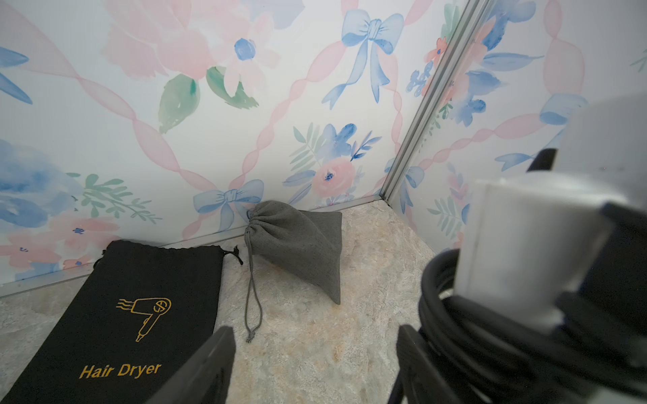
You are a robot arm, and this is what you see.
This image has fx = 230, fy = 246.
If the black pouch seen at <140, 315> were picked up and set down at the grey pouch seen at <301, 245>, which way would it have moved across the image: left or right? Right
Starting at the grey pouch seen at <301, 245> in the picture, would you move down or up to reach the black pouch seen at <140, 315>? Down
